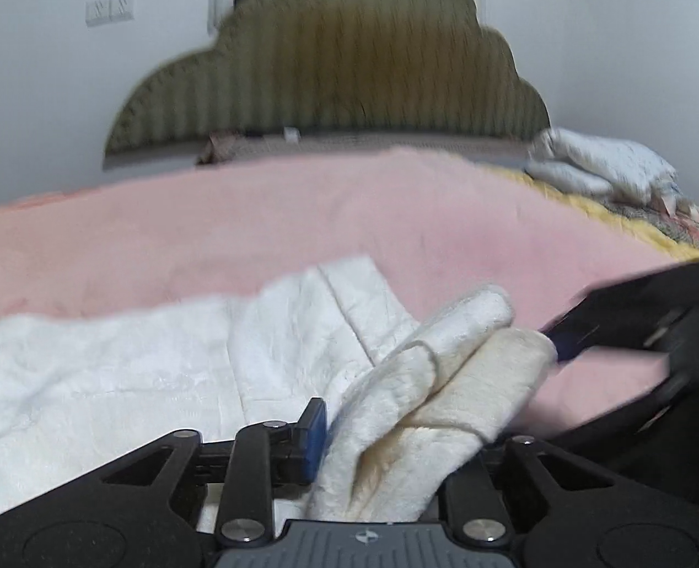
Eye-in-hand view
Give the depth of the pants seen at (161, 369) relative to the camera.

~18.4 cm

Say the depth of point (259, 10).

~119.0 cm

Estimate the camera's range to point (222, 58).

~122.3 cm

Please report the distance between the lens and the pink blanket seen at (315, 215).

~47.8 cm

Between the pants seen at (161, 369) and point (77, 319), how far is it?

~16.0 cm

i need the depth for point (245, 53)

~124.4 cm

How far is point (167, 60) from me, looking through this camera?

~118.0 cm

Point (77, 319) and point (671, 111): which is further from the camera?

point (671, 111)

